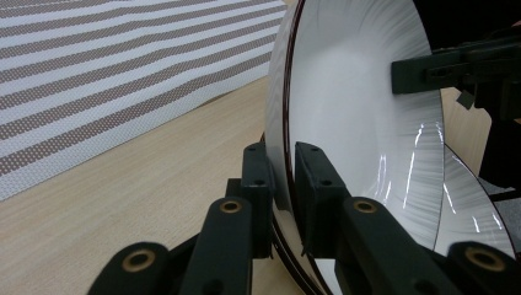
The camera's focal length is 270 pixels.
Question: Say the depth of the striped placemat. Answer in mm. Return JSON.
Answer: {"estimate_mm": 197}

